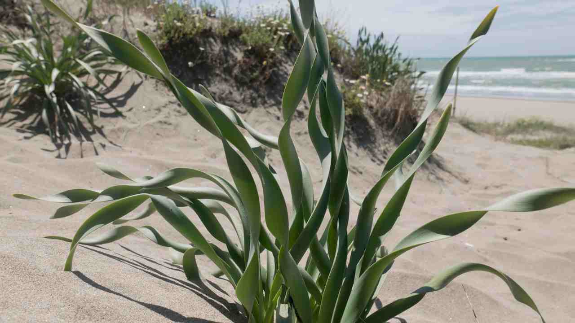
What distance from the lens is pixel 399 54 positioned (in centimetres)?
559

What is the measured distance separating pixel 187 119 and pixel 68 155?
1292 mm

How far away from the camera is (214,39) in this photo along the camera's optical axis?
5.07 metres

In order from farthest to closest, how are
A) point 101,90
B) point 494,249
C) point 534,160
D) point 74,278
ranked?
point 534,160
point 101,90
point 494,249
point 74,278

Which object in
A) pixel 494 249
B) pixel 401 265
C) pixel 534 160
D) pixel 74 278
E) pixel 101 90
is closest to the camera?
pixel 74 278

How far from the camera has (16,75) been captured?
12.8 ft

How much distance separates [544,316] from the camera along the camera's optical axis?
2.03 meters

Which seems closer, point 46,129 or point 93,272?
point 93,272

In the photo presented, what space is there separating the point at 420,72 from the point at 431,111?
433cm

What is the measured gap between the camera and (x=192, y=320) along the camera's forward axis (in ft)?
4.28

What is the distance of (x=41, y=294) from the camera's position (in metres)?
1.21

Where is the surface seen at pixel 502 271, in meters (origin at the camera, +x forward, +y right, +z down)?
(2.48, 1.20, 0.61)

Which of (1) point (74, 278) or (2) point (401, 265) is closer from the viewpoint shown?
(1) point (74, 278)

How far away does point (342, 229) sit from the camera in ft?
4.16

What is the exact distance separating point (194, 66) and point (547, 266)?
12.5 ft

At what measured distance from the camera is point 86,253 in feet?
5.24

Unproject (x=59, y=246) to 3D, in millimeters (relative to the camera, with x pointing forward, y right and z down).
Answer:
(1588, -813, 304)

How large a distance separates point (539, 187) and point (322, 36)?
423cm

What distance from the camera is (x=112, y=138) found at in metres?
3.93

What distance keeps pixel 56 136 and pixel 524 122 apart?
8668 mm

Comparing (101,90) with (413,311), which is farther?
(101,90)

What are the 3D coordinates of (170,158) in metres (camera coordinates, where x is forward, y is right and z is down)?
(3.75, -0.98, -0.02)

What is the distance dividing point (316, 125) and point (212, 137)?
3.16 m
